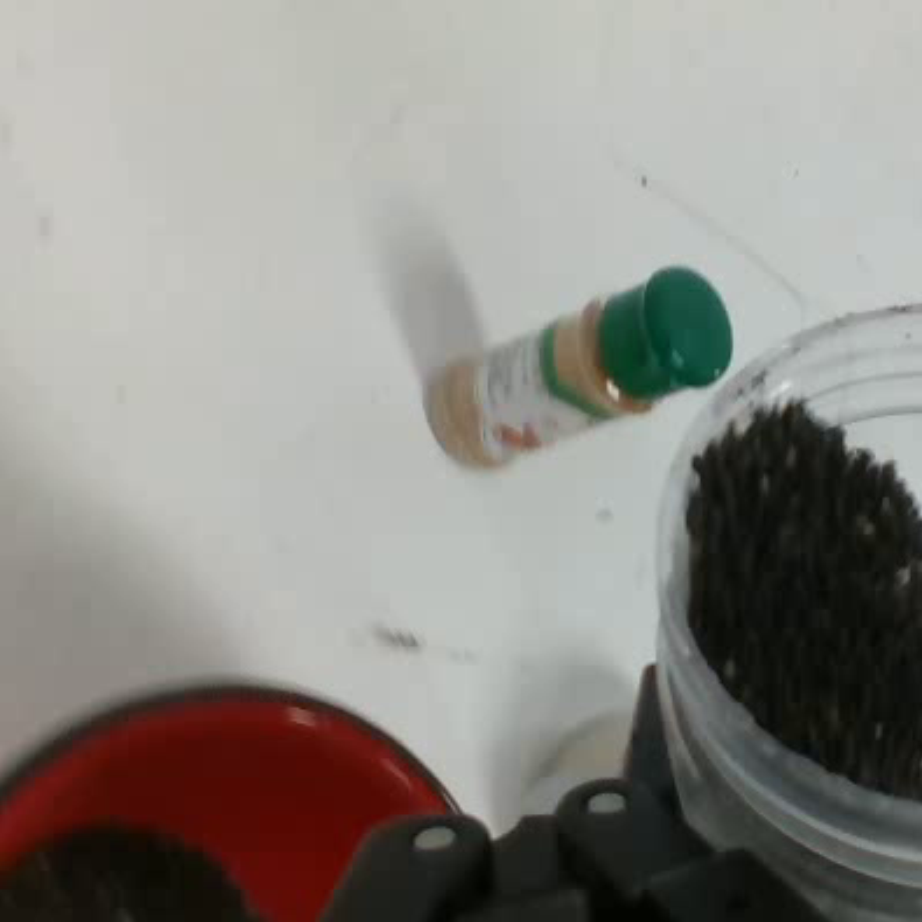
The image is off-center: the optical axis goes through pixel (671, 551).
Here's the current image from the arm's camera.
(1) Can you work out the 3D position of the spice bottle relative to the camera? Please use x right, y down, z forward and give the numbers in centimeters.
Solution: [-0.5, -5.9, 39.6]
